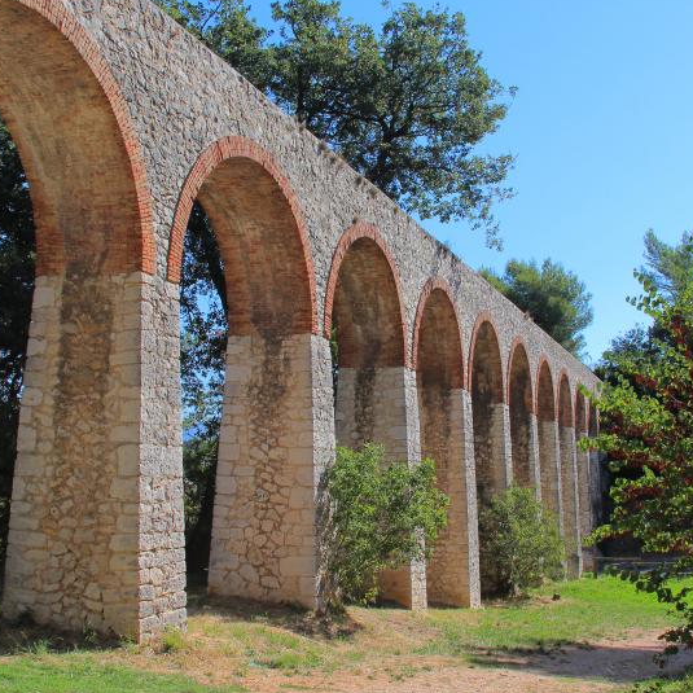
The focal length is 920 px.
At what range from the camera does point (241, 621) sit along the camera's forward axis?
9.14 meters

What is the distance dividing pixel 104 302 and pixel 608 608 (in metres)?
12.4

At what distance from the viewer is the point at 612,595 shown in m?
19.7

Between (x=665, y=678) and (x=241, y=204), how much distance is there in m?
6.36

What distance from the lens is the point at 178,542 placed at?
7.79 metres

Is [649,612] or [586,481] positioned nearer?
[649,612]

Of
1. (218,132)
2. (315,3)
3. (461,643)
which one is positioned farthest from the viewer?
(315,3)

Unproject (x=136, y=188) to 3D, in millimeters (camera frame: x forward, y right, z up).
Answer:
(7669, -1759, 1325)

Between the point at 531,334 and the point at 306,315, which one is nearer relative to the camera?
the point at 306,315

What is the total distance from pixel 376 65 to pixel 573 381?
41.6 ft

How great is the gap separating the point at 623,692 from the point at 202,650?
11.4 ft

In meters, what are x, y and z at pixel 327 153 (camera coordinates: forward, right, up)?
(11.50, -0.24, 2.43)

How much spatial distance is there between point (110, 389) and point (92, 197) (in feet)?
5.39

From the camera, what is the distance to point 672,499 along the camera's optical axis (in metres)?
6.65

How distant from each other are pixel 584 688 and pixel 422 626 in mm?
3573

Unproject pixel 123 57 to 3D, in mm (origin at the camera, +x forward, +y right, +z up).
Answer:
(7735, -1891, 2451)

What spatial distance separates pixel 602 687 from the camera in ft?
27.9

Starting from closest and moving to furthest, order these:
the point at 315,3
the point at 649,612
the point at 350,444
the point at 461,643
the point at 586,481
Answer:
1. the point at 461,643
2. the point at 350,444
3. the point at 649,612
4. the point at 315,3
5. the point at 586,481

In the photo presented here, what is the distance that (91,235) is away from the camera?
7.86 metres

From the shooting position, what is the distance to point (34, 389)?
772 cm

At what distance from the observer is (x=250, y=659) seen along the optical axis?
7.95m

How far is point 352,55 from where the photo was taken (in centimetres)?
1951

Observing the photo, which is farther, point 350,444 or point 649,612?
point 649,612
